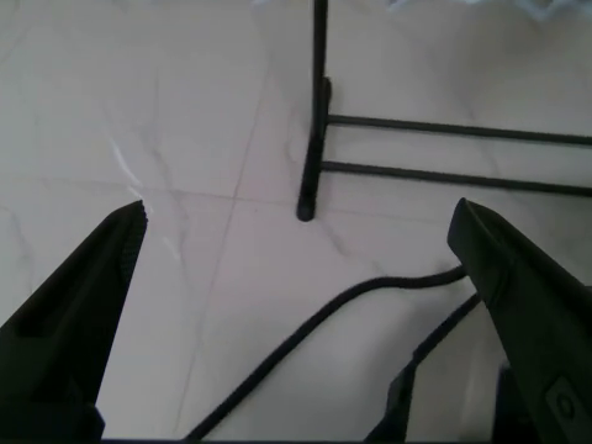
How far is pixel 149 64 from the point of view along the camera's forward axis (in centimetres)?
108.2

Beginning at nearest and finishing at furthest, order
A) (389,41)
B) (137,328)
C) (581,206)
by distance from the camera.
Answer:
(137,328), (581,206), (389,41)

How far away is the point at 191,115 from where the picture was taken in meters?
0.99

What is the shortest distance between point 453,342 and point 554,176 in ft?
1.97

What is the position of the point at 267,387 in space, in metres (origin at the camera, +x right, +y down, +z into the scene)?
(-0.050, 0.284, 0.679)

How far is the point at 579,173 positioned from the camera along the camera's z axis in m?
0.90

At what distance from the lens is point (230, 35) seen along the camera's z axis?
114.3 cm

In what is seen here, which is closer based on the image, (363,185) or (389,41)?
(363,185)

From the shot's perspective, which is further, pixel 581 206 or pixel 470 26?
pixel 470 26

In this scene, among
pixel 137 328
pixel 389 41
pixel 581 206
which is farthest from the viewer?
pixel 389 41

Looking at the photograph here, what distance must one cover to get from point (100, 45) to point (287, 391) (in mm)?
1077

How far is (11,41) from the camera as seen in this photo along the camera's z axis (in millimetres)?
1140

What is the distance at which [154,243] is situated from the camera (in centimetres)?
80.8

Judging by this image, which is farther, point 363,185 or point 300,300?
point 363,185

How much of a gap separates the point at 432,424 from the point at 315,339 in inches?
11.62

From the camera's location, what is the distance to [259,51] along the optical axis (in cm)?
110.9

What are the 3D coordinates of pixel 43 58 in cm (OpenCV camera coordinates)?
(-72.6, -47.2, 109.9)

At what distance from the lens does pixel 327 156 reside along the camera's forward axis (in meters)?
0.93

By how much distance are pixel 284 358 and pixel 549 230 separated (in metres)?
0.58

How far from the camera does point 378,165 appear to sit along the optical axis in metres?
0.91

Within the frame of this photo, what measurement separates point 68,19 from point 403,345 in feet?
4.33

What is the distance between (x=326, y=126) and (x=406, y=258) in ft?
1.20

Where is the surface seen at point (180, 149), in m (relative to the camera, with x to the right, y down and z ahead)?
(-0.273, -0.170, 0.933)
